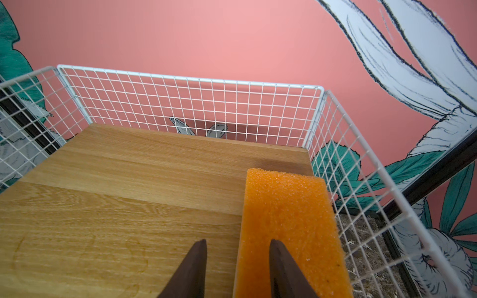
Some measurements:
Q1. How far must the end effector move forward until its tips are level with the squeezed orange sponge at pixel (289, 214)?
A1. 2.8 centimeters

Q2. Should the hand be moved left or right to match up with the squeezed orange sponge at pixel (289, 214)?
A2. Right

